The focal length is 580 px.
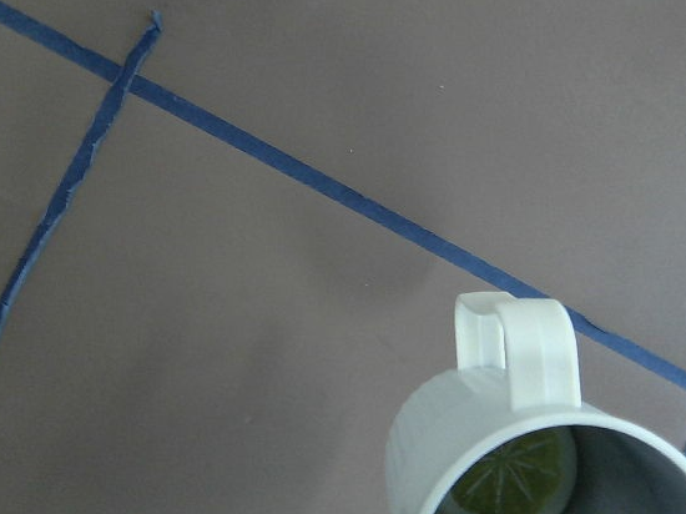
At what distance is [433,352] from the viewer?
33.6 centimetres

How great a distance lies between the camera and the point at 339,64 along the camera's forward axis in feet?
1.015

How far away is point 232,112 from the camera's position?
12.11 inches

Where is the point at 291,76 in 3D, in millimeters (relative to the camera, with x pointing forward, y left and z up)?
(308, 27, 96)

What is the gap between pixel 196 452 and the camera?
33.0 centimetres

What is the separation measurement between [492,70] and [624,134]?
0.087 metres

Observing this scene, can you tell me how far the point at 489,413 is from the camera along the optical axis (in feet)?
0.578

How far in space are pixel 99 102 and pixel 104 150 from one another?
0.94 inches

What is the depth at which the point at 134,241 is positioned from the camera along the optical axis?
1.022 feet

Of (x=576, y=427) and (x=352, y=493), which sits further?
(x=352, y=493)

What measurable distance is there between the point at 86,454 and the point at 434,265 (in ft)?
0.716

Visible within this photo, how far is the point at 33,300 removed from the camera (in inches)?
12.22

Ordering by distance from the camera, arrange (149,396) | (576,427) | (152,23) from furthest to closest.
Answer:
(149,396) > (152,23) > (576,427)

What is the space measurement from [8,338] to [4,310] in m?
0.015

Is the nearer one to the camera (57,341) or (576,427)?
(576,427)

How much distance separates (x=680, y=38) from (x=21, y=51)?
35.7cm

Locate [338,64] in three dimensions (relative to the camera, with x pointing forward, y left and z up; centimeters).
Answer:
(30.9, 0.2, 10.3)

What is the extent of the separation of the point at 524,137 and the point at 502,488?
0.636 ft

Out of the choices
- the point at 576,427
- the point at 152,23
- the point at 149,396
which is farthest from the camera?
the point at 149,396

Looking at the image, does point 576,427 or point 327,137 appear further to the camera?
point 327,137

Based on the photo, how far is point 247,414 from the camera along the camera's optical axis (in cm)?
33.0

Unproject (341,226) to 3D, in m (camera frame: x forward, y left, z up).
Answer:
(0.321, 0.001, 0.017)

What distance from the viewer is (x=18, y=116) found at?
0.298 m
